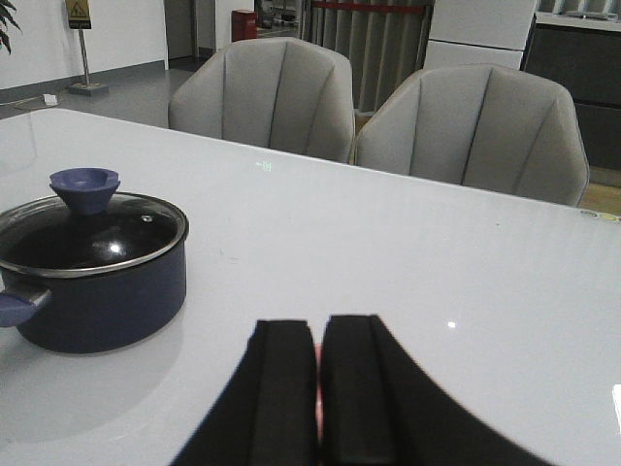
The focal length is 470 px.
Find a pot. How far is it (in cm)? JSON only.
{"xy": [93, 254], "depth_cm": 39.6}
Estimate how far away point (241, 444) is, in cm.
6.8
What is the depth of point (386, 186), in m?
0.80
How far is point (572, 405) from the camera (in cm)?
40.4
